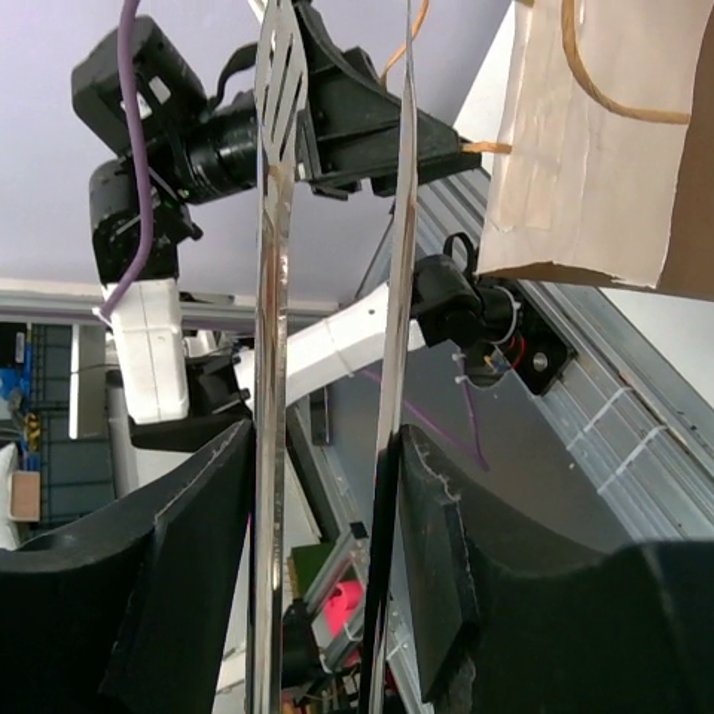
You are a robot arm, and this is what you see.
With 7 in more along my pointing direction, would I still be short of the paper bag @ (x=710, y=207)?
Nope
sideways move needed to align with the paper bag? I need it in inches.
For the fingers to line up with the paper bag, the hand should shift 6.1 in right.
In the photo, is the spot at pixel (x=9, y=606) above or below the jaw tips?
In the photo, the spot at pixel (x=9, y=606) is below the jaw tips.
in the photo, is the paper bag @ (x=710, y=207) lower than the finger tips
Nope.
